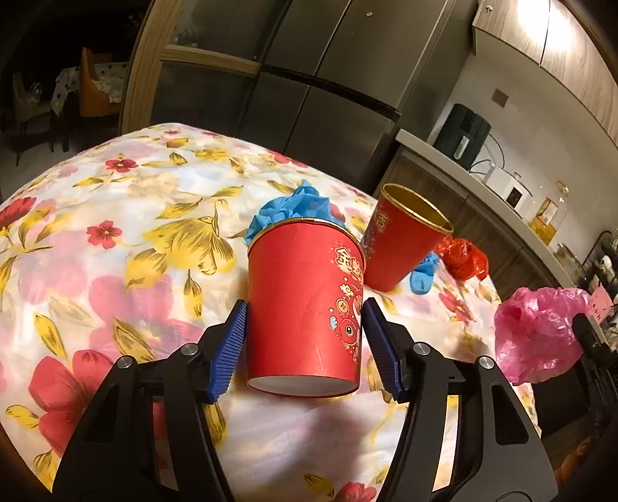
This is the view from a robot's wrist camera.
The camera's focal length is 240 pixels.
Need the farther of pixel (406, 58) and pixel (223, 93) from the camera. Pixel (223, 93).
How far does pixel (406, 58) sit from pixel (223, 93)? About 85.3 cm.
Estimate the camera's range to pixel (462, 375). About 6.1 cm.
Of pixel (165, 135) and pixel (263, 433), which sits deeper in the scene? Pixel (165, 135).
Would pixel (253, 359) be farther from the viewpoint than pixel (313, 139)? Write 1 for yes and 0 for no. 0
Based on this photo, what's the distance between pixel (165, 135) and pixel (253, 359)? About 37.0 cm.
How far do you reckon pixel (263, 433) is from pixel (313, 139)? About 90.8 cm.
